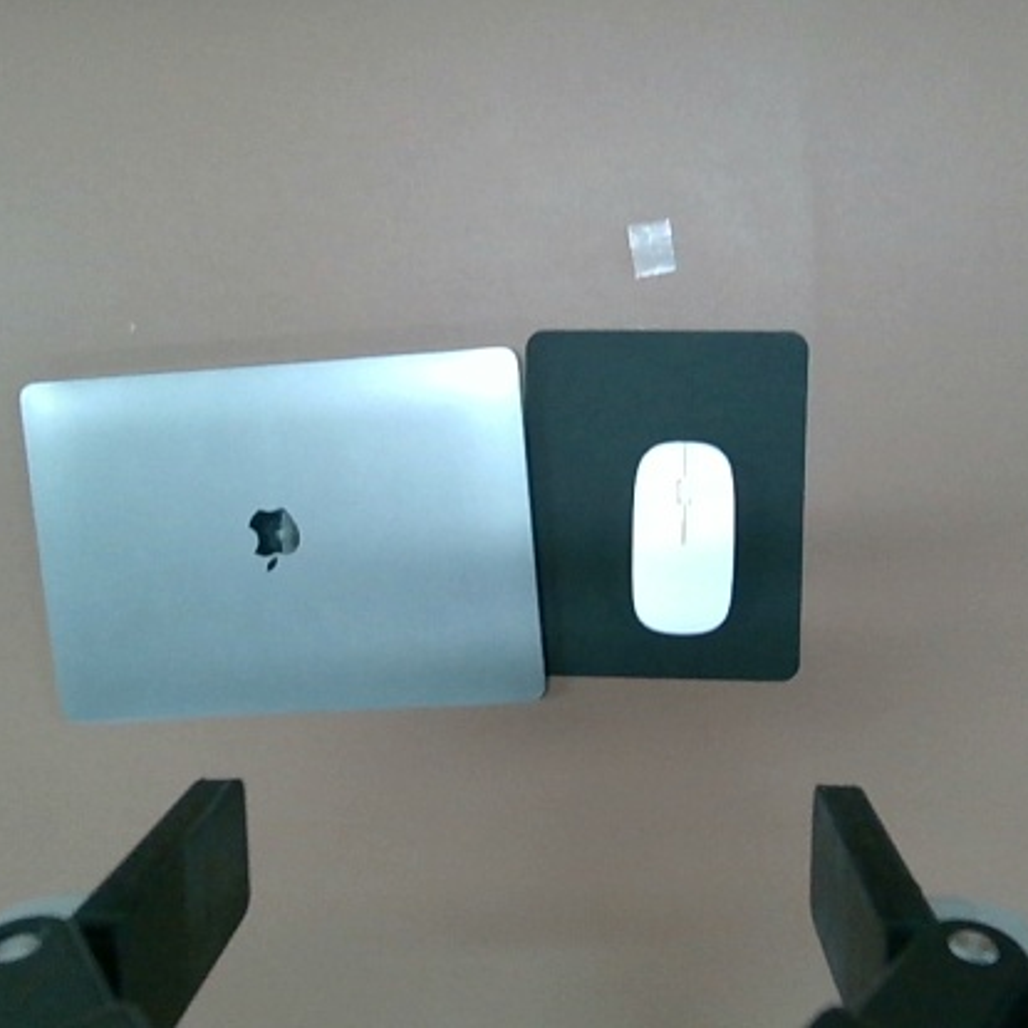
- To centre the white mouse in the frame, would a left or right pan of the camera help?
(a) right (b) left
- (a)
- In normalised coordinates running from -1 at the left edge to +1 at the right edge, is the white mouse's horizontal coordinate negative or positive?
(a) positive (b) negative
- (a)
